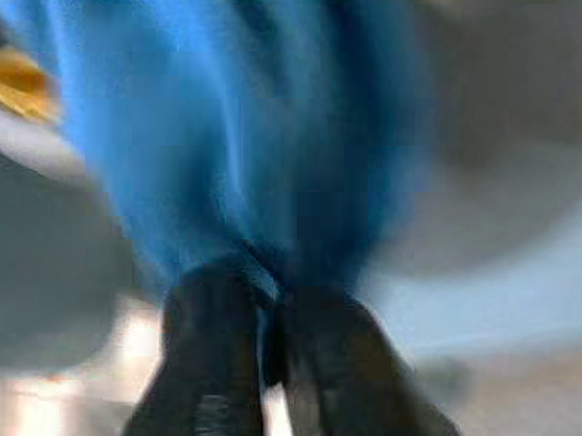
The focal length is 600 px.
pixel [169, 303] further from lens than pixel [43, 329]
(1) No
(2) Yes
(1) No

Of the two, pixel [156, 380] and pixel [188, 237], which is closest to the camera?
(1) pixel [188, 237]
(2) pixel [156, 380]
(2) pixel [156, 380]

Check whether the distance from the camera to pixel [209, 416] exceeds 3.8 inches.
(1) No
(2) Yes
(1) No

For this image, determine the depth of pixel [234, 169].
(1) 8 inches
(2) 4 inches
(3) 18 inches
(2) 4 inches

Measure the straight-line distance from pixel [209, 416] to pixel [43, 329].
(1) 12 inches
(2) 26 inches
(1) 12 inches

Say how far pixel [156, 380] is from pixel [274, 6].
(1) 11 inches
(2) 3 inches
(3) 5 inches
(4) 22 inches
(2) 3 inches

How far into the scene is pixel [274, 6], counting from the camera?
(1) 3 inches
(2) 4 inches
(2) 4 inches

